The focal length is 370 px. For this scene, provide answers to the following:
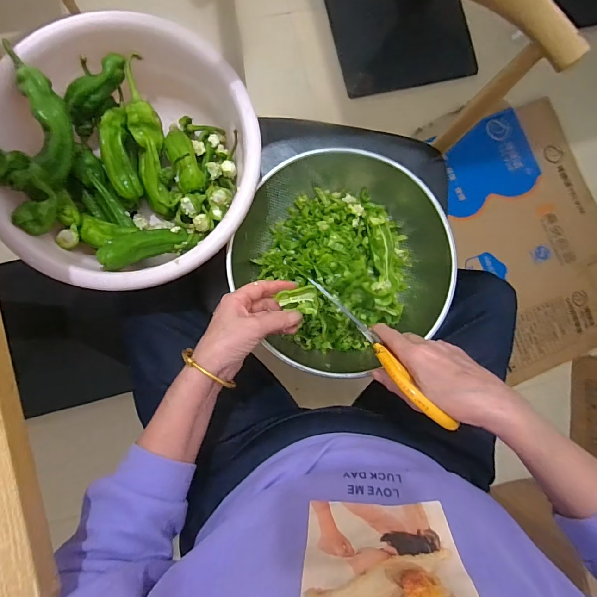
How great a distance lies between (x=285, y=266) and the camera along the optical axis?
1.811 ft

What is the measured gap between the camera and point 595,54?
1219mm

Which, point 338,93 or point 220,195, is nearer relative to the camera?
point 220,195

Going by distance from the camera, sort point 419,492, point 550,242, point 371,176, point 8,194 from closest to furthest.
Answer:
point 419,492 → point 8,194 → point 371,176 → point 550,242

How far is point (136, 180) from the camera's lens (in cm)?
53.3

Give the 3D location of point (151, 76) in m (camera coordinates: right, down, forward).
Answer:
(-0.223, -0.336, 0.560)

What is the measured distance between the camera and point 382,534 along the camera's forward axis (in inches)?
11.30

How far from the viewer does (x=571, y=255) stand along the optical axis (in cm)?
103.2

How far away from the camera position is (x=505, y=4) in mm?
382

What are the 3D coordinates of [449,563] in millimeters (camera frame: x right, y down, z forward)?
(104, 182, 255)

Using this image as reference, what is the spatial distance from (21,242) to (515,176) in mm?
1173

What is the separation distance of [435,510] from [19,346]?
52.3 centimetres

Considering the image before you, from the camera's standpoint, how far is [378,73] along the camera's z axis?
1007mm

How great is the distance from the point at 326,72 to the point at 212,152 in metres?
0.71

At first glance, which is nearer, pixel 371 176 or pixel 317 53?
pixel 371 176

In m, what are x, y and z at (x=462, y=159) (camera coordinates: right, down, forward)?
(0.459, -0.389, 1.041)

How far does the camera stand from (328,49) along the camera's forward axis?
41.33 inches

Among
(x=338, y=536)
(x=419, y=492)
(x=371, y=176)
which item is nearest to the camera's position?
(x=338, y=536)

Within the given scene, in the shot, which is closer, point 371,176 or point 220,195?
point 220,195

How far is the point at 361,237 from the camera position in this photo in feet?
1.84

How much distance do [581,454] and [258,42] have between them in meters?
1.25

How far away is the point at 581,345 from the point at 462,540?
1021 mm

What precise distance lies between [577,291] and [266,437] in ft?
3.38
